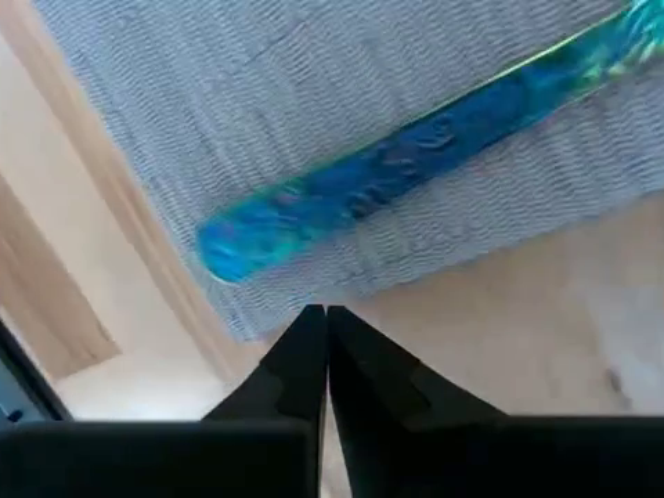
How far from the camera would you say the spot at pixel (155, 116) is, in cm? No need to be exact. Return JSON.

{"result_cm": 11}

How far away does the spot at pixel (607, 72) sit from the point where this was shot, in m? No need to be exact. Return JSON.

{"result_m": 0.08}

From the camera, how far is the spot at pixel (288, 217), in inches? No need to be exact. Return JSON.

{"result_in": 4}

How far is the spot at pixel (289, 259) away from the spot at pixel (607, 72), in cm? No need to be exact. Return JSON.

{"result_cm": 7}

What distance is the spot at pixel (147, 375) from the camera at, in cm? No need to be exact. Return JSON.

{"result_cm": 15}

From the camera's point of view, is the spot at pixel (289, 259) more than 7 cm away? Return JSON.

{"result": true}

